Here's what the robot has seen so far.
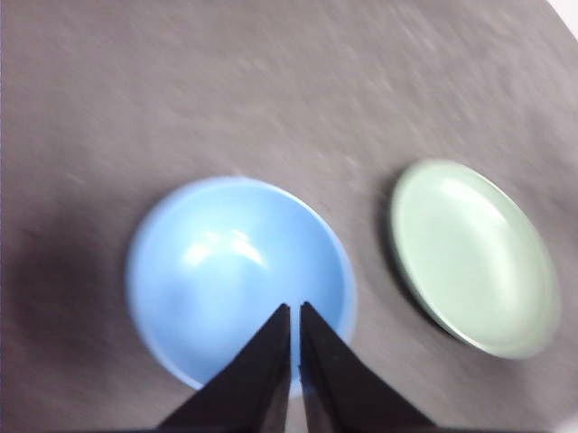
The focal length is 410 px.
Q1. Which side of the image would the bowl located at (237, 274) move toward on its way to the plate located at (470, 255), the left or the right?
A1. right

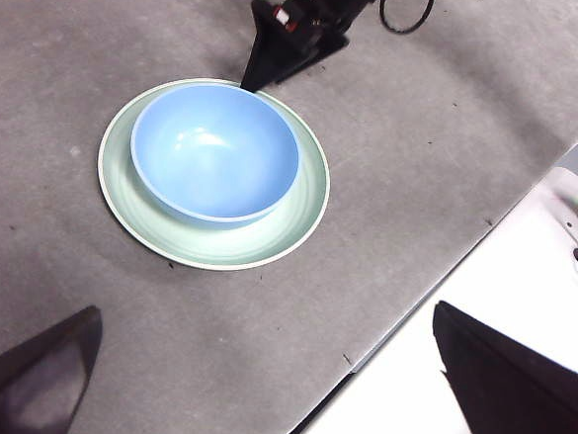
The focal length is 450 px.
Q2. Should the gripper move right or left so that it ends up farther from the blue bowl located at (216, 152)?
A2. right

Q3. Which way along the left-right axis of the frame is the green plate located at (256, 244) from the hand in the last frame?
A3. left

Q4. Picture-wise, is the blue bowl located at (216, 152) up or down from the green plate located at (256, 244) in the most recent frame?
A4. up

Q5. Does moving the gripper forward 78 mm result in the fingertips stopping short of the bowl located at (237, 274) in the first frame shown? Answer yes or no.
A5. yes

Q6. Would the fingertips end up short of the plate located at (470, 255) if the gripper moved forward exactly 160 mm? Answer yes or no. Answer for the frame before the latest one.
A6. yes

